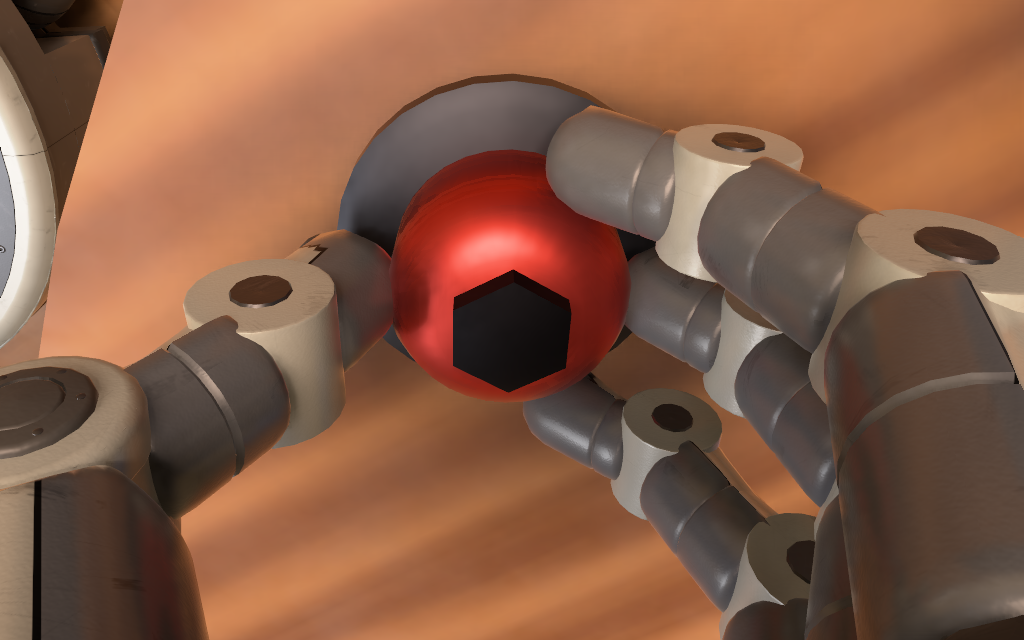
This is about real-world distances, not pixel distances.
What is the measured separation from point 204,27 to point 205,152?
0.089ft

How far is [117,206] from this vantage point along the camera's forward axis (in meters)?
0.169

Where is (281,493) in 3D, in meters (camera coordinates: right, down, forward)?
(-0.071, 0.053, 0.221)

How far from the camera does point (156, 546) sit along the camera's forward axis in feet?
0.280

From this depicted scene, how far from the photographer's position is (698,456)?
14.4cm

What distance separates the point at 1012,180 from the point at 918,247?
111mm

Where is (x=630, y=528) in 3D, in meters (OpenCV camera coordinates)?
(0.039, 0.068, 0.234)

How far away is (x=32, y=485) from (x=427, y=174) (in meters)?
0.098

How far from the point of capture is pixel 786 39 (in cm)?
15.2

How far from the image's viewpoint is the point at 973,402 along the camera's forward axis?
63 mm

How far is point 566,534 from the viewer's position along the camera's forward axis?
235 millimetres

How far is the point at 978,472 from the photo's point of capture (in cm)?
5.7

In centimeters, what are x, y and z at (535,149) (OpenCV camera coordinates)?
(0.5, -3.7, 15.6)

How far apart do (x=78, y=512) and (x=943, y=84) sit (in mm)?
179

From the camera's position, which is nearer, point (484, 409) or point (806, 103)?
point (806, 103)

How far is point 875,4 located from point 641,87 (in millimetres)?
50

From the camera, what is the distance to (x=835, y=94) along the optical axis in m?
0.159

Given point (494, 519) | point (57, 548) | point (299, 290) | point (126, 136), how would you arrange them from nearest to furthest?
point (57, 548) → point (299, 290) → point (126, 136) → point (494, 519)

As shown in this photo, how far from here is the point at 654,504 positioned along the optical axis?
14.5 cm

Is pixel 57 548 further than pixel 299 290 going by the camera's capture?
No

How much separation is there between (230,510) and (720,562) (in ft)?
0.519

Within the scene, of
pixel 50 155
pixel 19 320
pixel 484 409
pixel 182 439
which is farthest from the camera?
pixel 19 320

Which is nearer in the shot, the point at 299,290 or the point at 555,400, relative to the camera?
the point at 299,290
